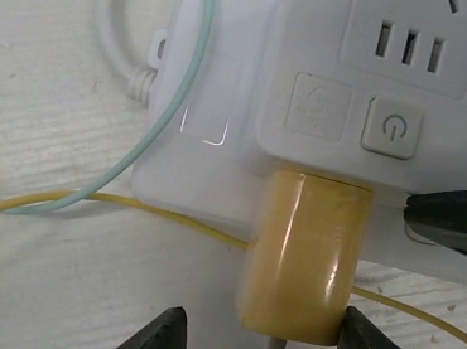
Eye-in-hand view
With the photo rotated by one half turn, is the white cube adapter to the right or left of the yellow plug?
Left
Would a block dropped immediately to the image-left of the yellow plug crowd the space between the yellow plug and the white cube adapter?
No
